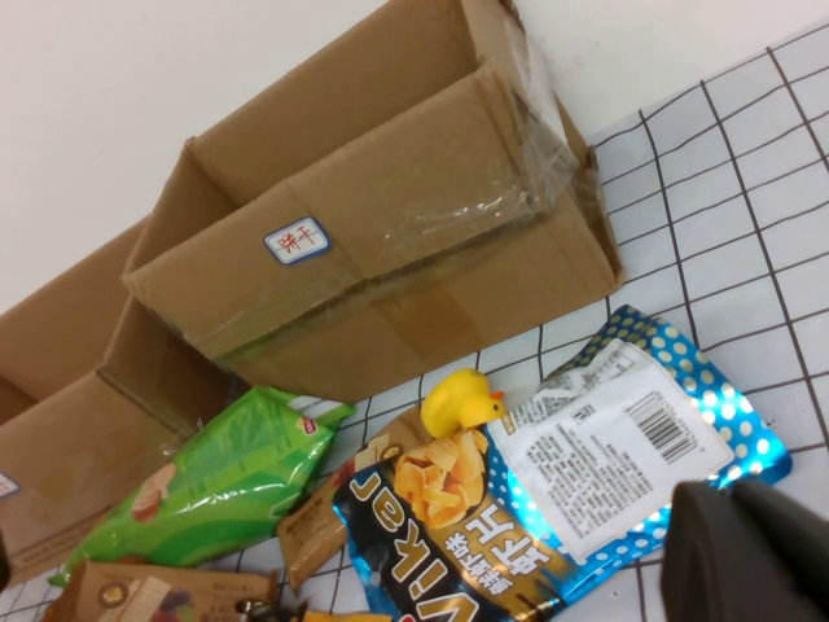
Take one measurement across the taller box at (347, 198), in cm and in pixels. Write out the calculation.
Actual span ≈ 24.4 cm
Edge pixels: (282, 80), (439, 365)
Span in the image = √((439 − 282)² + (365 − 80)²) = 325 px
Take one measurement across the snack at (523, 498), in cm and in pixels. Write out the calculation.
Actual span ≈ 22.2 cm
Edge pixels: (367, 593), (724, 378)
Span in the image = √((724 − 367)² + (593 − 378)²) = 417 px
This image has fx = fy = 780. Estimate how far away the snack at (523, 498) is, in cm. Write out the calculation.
Distance = focal length × actual span / span in the image = 780 × 22.2 / 417 = 41.5 cm
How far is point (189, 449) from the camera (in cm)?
54.3
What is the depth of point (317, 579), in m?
0.504
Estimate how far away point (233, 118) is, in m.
0.612
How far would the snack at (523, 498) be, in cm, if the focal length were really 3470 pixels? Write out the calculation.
Distance = focal length × actual span / span in the image = 3470 × 22.2 / 417 = 184.7 cm
